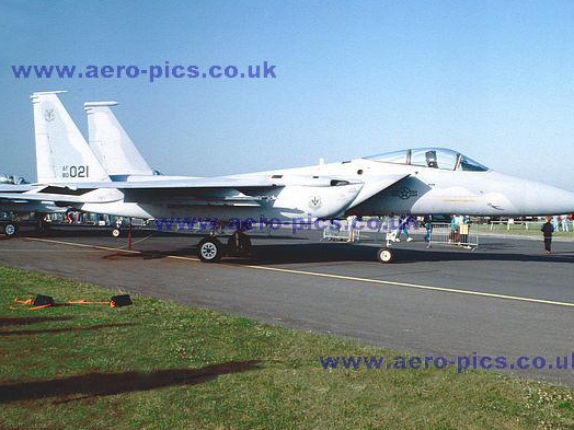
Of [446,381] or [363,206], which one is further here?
[363,206]

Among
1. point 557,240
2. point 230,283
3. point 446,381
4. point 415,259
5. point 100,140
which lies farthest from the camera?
point 557,240

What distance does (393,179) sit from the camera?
14.1 meters

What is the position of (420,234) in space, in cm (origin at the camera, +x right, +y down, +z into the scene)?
(980, 145, 3698)

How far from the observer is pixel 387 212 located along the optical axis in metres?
14.8

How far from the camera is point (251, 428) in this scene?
350cm

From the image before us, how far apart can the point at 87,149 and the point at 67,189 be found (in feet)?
11.7

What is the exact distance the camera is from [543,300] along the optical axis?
30.1ft

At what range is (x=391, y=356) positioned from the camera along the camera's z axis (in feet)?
17.4

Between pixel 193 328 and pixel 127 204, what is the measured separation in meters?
10.3

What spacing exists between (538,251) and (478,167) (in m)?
9.96

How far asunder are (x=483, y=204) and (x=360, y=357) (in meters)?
9.96

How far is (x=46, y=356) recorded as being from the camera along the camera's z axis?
4945mm

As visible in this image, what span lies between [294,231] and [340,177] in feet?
76.9

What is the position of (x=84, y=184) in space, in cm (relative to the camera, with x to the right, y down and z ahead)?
(-598, -91, 1488)

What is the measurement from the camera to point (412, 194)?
14.4 metres

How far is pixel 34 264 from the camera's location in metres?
13.5

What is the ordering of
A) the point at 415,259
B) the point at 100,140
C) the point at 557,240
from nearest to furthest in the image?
the point at 415,259, the point at 100,140, the point at 557,240

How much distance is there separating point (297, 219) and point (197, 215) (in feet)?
10.3

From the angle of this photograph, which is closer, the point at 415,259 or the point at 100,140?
the point at 415,259

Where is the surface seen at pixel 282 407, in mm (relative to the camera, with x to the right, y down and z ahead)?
(-38, 1473, 3838)

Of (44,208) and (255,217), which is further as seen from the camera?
(44,208)

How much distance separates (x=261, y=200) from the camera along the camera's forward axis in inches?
570
